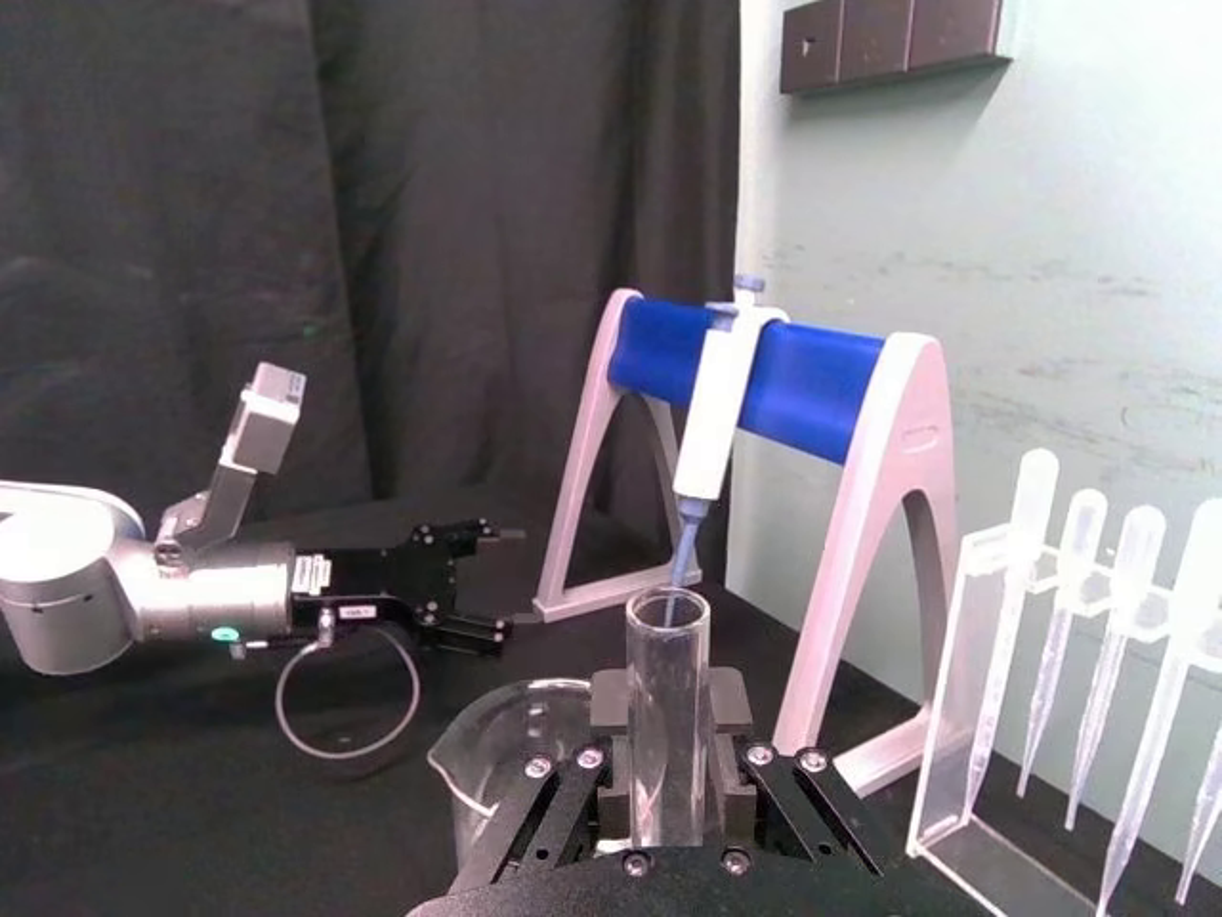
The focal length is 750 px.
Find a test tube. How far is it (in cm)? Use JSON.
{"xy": [669, 658], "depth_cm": 13.8}
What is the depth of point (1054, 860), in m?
0.404
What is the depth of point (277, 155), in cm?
74.4
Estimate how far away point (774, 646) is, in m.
0.622
